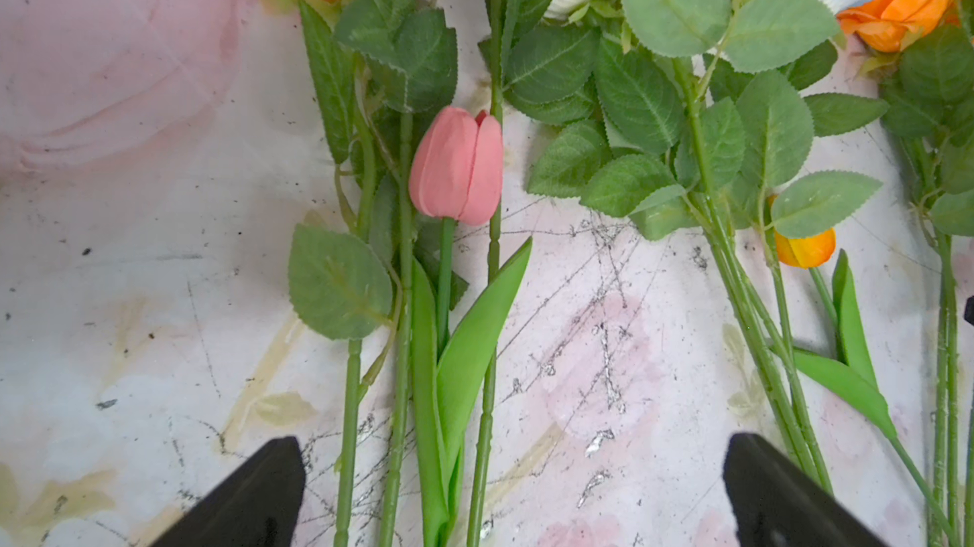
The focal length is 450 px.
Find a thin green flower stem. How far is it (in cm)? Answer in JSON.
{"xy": [408, 118], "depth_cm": 18.8}
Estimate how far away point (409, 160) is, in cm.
18.5
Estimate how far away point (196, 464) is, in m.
0.161
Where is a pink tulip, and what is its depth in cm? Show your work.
Location: (457, 171)
Edge pixels: (414, 159), (502, 171)
Size in the image = √((502 − 414)² + (171 − 159)²) = 89 px
Physical size ≈ 3.5 cm
Depth = focal length × physical size ÷ size in the image = 450 × 3.5 ÷ 89 = 17.7 cm
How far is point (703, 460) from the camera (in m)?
0.249
